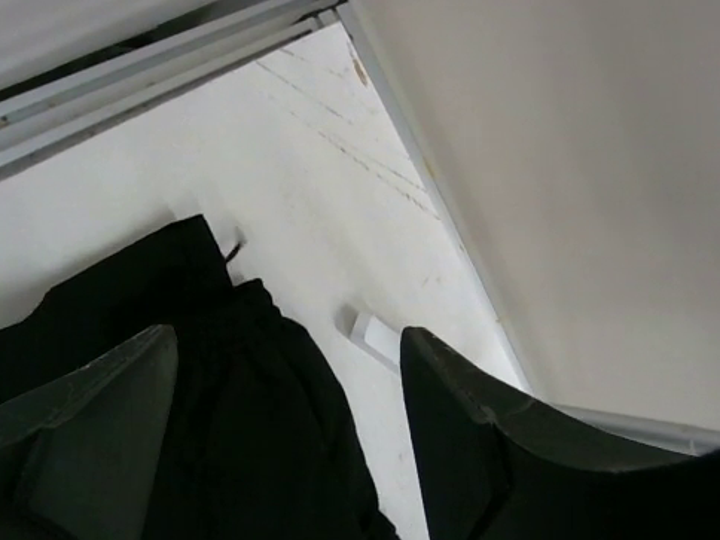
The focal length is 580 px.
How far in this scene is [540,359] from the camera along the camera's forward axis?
2.509ft

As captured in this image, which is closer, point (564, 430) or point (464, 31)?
point (564, 430)

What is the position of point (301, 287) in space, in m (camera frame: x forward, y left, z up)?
(0.551, 0.056, -0.017)

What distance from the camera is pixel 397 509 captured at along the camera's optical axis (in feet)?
1.953

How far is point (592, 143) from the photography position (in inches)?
22.27

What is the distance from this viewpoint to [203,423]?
0.462 metres

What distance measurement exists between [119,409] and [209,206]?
416 mm

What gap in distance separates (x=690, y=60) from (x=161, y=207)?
0.442m

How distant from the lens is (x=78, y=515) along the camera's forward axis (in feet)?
0.271

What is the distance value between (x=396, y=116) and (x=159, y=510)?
18.29 inches

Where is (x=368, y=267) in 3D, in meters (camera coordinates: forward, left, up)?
(0.606, -0.007, 0.003)

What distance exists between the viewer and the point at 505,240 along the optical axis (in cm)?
69.6

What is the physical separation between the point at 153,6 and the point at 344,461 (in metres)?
0.434

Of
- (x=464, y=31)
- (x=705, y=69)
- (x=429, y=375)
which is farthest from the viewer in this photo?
(x=464, y=31)

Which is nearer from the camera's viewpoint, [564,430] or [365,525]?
[564,430]

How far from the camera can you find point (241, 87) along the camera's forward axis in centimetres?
53.4

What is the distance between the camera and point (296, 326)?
0.531 meters

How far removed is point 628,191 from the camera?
570mm

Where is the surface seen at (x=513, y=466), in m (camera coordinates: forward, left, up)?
(0.071, -0.019, -0.024)

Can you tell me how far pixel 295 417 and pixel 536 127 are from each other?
14.46 inches

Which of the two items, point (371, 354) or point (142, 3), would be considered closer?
point (142, 3)

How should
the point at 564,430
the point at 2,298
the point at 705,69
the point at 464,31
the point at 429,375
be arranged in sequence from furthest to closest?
the point at 464,31 > the point at 705,69 > the point at 2,298 > the point at 429,375 > the point at 564,430

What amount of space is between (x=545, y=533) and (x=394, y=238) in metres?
0.575
